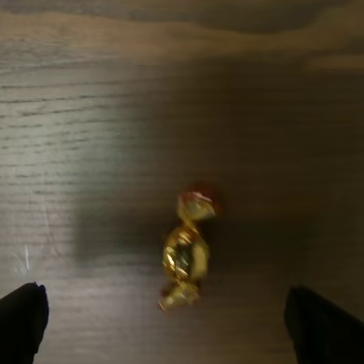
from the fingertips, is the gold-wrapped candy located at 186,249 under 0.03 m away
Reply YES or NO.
NO
